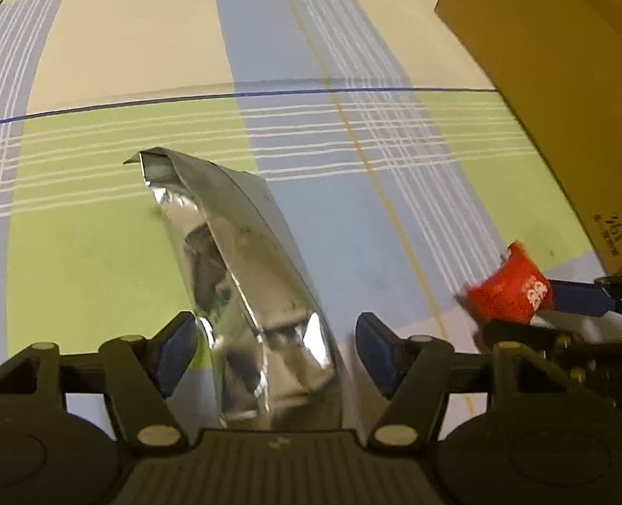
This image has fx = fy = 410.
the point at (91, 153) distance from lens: 0.21 m
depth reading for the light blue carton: No light blue carton visible
